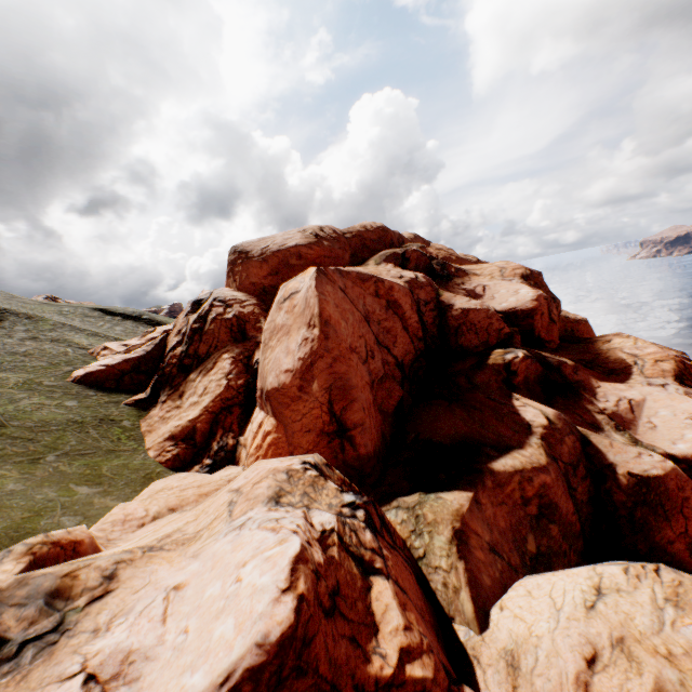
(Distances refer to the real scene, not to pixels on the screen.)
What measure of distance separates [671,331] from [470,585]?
319ft

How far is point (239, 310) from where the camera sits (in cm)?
3023

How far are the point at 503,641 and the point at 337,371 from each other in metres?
12.3

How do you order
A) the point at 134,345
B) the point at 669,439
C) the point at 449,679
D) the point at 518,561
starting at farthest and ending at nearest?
the point at 134,345
the point at 669,439
the point at 518,561
the point at 449,679

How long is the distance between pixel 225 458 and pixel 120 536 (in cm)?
917

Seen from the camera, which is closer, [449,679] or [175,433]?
[449,679]

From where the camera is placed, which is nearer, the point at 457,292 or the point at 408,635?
the point at 408,635

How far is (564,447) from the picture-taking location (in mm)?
20078

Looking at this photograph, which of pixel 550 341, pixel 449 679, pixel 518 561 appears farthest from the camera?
pixel 550 341

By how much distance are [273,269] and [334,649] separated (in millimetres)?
30281

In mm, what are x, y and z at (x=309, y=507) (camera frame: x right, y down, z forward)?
(-1084, 4840, 10359)

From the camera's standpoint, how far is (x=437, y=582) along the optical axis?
11688 mm

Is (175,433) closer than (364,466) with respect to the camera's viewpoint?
No

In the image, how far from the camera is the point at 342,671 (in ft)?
20.9

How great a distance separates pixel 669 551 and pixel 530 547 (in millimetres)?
9603

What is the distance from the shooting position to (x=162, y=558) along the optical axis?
9.95 metres

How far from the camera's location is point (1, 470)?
19.5 meters

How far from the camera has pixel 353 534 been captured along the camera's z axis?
9.59 meters

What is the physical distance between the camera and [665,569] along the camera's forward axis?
8.91 metres

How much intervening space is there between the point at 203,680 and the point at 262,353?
19855mm

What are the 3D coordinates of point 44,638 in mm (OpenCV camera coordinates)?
(-6565, 6376, 7543)

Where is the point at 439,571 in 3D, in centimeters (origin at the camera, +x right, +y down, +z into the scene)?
(318, 766, 1176)

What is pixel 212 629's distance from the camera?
656 centimetres
